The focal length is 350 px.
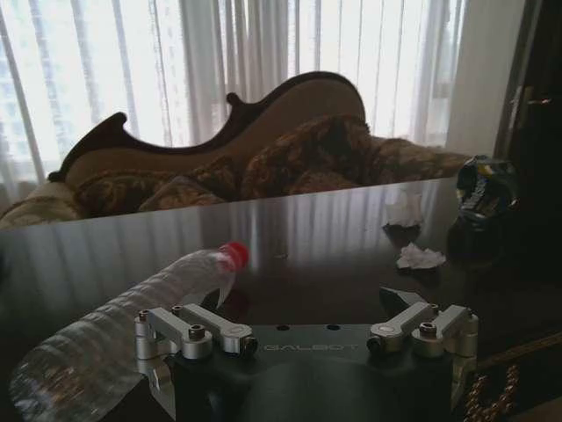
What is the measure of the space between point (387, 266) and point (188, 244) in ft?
0.90

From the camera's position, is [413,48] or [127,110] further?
[413,48]

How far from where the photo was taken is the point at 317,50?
2.42 metres

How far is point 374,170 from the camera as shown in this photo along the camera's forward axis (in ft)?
5.68

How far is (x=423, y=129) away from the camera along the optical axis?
2.97 metres

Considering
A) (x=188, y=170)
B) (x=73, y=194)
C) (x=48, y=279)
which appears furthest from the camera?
(x=188, y=170)

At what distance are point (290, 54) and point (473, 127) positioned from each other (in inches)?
51.86

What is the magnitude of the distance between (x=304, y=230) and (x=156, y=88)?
77.20 inches

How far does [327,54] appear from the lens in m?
2.46

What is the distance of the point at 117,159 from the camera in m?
1.61

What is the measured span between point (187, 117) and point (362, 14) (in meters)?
1.44

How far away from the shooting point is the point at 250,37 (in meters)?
2.23

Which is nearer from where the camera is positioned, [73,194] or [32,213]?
[32,213]

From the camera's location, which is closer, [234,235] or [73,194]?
[234,235]

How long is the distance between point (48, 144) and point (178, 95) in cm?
81.3

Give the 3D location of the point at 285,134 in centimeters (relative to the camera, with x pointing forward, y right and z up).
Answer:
(173.3, 1.7, 39.6)

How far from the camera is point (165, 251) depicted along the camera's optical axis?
1.558 ft

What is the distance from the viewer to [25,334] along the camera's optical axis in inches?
12.50

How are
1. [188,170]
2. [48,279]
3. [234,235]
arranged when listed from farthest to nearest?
[188,170], [234,235], [48,279]

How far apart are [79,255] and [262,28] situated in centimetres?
218.9

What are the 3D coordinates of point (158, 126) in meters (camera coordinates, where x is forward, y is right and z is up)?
(2.206, -0.791, 0.562)

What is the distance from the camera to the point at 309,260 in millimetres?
445

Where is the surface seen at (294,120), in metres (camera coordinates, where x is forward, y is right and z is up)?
(1.823, 0.064, 0.491)
